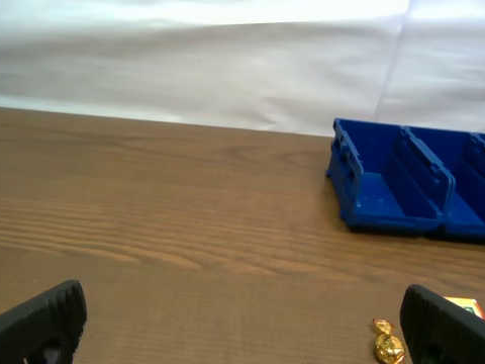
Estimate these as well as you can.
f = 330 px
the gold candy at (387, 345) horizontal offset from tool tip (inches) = right 4.4
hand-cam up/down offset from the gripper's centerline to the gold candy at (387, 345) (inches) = down 6.0
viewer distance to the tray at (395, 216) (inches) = 13.9
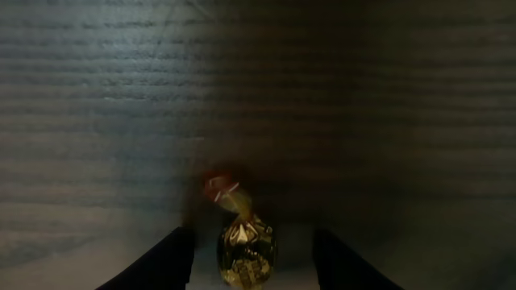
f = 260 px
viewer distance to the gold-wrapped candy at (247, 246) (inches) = 3.3
